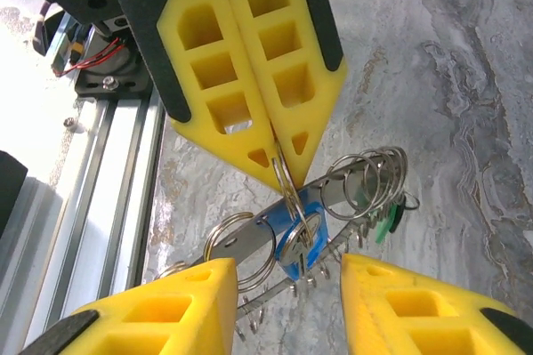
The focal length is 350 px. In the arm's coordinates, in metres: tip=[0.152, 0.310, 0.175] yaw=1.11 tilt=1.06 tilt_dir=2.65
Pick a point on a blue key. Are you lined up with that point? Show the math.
Blue key: pixel (298, 243)
Spot straight below the gripper: (277, 339)
Offset right in the image ≈ 0.004 m
Offset up in the image ≈ 0.015 m
Image right, in the arm's axes = (cos(yaw), sin(yaw)) = (cos(1.11), sin(1.11)) = (0.445, 0.896)
Image up, in the arm's axes = (-sin(yaw), cos(yaw)) = (-0.896, 0.445)
Move = offset right * image right + offset up * image up = 0.004 * (0.445, 0.896) + 0.015 * (-0.896, 0.445) = (-0.012, 0.010) m
Goal = tip + move = (0.152, 0.310) + (-0.012, 0.010) = (0.140, 0.320) m
Length of the move = sqrt((-0.012)^2 + 0.010^2) = 0.016 m
Lined up (within 0.02 m)? 0.016 < 0.02, so yes
